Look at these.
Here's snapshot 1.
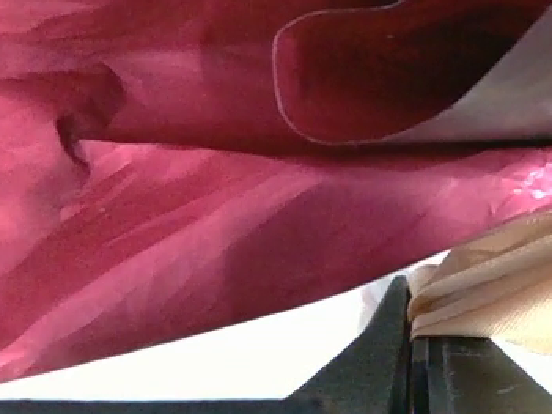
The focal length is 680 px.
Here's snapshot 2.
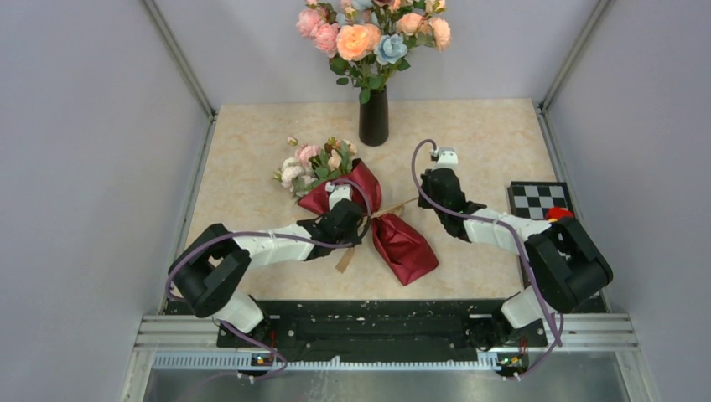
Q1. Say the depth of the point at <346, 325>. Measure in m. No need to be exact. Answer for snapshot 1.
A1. The point at <346, 325> has a depth from the camera of 0.16 m.

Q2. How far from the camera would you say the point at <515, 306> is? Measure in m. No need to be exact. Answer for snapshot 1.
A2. The point at <515, 306> has a depth from the camera of 0.09 m.

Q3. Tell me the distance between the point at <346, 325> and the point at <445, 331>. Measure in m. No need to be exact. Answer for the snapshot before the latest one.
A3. Measured in 3D, the distance from the point at <346, 325> to the point at <445, 331> is 0.06 m.

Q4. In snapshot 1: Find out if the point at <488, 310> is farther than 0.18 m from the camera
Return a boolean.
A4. false

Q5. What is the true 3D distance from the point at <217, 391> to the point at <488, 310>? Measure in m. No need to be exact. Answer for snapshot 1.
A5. The estimated distance from the point at <488, 310> to the point at <217, 391> is 0.09 m.

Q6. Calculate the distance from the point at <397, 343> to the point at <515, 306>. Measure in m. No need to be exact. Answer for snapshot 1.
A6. In the real scene, the point at <397, 343> and the point at <515, 306> are separated by 0.02 m, point to point.

